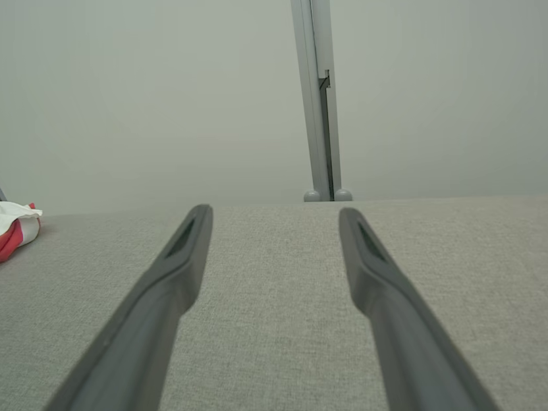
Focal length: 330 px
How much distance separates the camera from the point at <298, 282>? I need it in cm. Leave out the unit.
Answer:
28
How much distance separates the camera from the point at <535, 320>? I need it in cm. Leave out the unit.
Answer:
21
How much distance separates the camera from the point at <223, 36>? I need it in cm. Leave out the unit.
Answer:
62
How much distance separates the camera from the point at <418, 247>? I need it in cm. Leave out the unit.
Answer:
31
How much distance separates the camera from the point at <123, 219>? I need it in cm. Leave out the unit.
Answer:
49
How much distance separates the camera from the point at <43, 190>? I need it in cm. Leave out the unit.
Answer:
93
